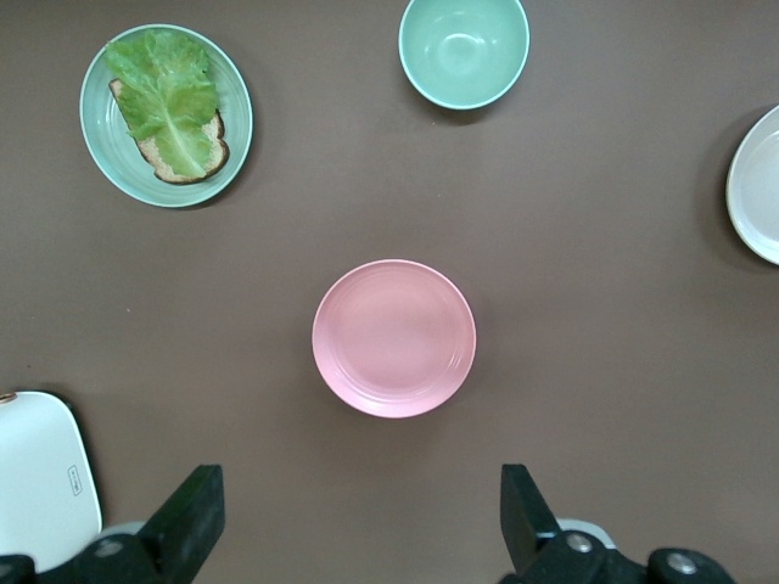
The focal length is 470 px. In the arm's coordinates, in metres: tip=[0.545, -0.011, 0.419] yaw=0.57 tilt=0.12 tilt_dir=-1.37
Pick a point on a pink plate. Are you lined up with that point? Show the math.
Pink plate: pixel (393, 323)
Going straight down, the gripper lands at: (399, 280)
Error right in the picture ≈ -0.008 m
Error up in the picture ≈ -0.055 m
Picture right, in the arm's axes = (cos(yaw), sin(yaw)) = (cos(0.57), sin(0.57)) = (0.842, 0.540)
Picture up, in the arm's axes = (-sin(yaw), cos(yaw)) = (-0.540, 0.842)
Move = error right × picture right + error up × picture up = -0.008 × (0.842, 0.540) + (-0.055) × (-0.540, 0.842) = (0.023, -0.051) m
Goal = tip + move = (0.545, -0.011) + (0.023, -0.051) = (0.568, -0.062) m
Distance to move = √(0.023² + (-0.051)²) = 0.056 m
Lined up (within 0.02 m)? 0.056 ≥ 0.02, so no
